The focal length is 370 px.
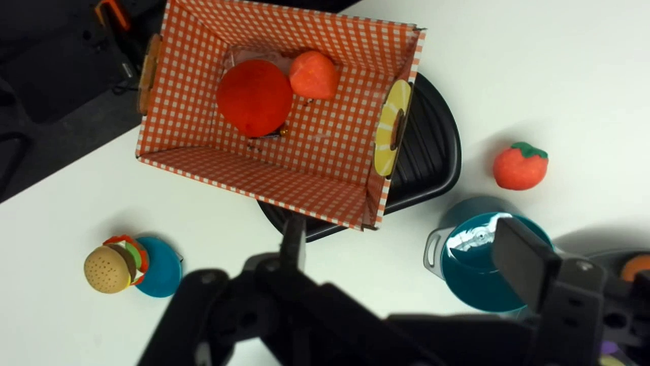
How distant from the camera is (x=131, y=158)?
542mm

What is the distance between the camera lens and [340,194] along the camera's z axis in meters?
0.39

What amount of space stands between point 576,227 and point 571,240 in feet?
0.06

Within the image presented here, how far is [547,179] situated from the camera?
1.431 feet

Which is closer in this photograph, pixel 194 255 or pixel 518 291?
pixel 518 291

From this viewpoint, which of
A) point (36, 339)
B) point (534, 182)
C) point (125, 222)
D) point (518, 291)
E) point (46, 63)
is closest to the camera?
point (518, 291)

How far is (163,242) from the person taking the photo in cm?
55.5

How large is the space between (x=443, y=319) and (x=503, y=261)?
0.07 meters

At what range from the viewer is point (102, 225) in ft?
1.90

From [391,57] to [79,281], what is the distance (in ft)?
1.97

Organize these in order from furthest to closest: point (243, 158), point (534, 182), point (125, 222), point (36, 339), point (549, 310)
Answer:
point (36, 339) > point (125, 222) > point (243, 158) > point (534, 182) > point (549, 310)

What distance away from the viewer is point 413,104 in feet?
1.44

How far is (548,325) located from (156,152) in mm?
416

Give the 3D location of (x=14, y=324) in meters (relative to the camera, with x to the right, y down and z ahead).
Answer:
(-0.554, 0.249, 0.663)

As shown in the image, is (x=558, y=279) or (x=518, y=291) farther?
(x=518, y=291)

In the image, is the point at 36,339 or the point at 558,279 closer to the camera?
the point at 558,279

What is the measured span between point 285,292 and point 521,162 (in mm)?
368

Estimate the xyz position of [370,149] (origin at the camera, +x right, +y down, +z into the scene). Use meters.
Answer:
(0.049, -0.040, 0.418)

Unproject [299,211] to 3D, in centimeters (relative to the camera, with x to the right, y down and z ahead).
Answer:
(-2.5, 2.4, 34.5)

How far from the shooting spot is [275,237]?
20.70 inches

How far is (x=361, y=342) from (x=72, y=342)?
76.3 centimetres

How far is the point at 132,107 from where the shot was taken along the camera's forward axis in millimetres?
1434

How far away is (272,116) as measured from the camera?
390mm
